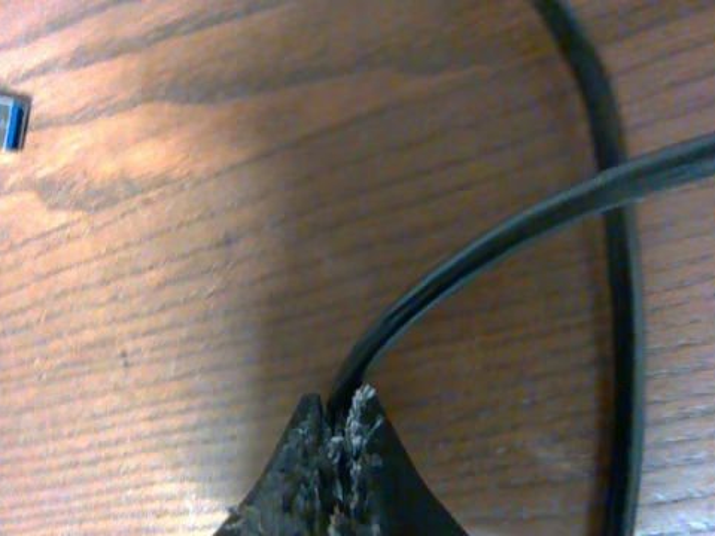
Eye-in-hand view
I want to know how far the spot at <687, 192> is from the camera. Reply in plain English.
Roughly 3.4 inches from the viewpoint.
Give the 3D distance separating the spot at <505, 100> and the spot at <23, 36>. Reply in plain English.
4.7 inches or so.
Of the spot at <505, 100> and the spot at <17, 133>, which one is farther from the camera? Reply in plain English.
The spot at <17, 133>, I'd say.
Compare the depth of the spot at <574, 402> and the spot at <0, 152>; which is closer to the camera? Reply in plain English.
The spot at <574, 402> is nearer.
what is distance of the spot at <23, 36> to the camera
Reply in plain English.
Roughly 4.7 inches.
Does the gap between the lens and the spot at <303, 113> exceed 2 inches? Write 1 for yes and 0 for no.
1
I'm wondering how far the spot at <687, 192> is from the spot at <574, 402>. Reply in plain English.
Best guess: 1.6 inches.
